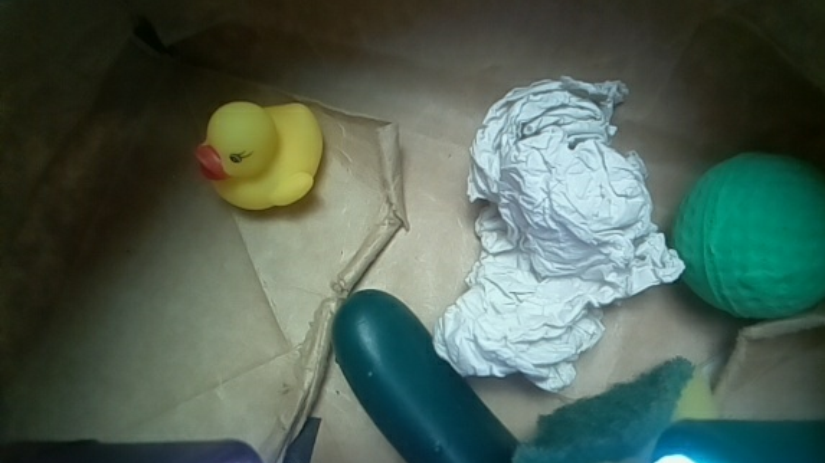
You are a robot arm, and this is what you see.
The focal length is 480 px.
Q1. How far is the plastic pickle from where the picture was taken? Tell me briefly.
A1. Roughly 11.6 centimetres from the viewpoint.

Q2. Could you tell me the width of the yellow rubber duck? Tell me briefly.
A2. Around 3.3 centimetres, I'd say.

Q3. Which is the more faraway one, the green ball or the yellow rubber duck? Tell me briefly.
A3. The farther one is the yellow rubber duck.

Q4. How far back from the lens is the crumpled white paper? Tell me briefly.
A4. About 10.7 centimetres.

